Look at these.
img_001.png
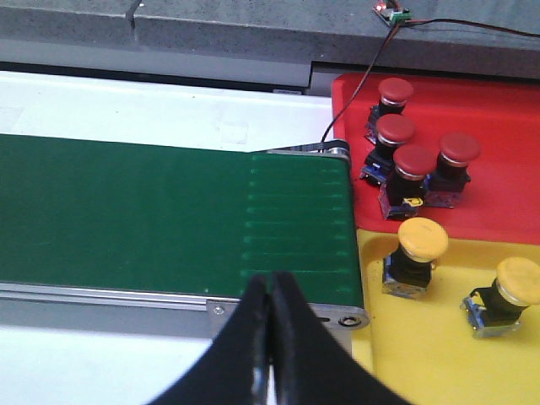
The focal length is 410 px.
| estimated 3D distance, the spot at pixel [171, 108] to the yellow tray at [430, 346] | 39.9 cm |
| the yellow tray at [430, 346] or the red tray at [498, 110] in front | The yellow tray |
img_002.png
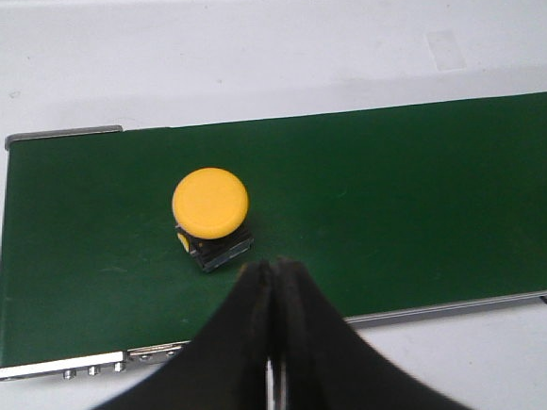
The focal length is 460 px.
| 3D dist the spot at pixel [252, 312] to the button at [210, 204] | 15.9 cm |
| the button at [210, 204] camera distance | 24.7 cm |
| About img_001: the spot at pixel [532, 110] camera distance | 54.2 cm |
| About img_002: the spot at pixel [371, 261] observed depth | 30.3 cm |
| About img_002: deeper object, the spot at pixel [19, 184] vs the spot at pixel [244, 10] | The spot at pixel [244, 10] |
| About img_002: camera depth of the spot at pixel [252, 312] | 9.2 cm |
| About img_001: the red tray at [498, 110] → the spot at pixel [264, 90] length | 30.7 cm |
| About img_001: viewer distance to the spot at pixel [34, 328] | 34.0 cm |
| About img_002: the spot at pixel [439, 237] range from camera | 31.2 cm |
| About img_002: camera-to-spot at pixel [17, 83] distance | 41.1 cm |
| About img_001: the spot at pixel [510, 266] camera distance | 30.9 cm |
